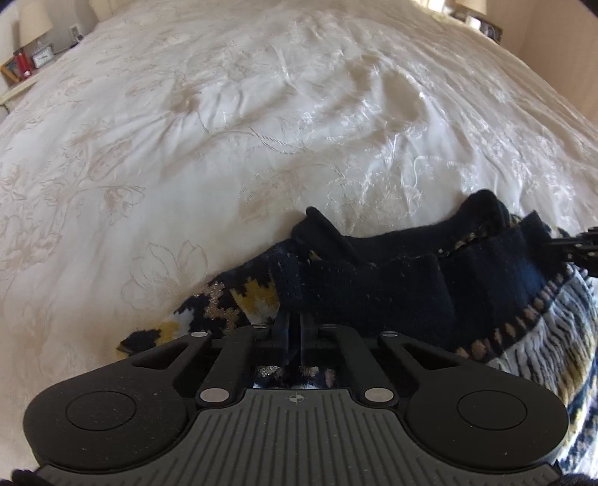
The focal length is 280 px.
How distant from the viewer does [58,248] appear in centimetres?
15.6

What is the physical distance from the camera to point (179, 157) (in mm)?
208

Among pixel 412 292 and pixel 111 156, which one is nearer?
pixel 412 292

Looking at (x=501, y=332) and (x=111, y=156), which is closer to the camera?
(x=501, y=332)

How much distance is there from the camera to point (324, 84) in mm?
299

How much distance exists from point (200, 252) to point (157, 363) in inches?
3.91

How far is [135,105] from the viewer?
0.26 meters

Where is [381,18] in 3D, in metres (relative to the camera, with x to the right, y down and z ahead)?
(0.249, -0.680, 0.578)

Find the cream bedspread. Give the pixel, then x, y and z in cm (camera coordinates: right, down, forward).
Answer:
(261,131), at (-3.1, -10.7, 23.1)

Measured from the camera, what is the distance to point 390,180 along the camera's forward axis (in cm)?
21.2

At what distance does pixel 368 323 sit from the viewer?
137 mm

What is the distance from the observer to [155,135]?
0.22 metres

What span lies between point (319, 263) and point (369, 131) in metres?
0.16

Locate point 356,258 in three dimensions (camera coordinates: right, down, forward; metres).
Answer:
(0.036, 0.004, 0.165)

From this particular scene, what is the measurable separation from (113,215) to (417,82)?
1.367 feet

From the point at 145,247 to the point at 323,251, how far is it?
0.375 ft

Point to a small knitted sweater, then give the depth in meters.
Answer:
[373, 288], 0.150 meters

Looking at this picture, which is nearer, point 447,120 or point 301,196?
point 301,196

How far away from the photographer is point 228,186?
19.4 cm
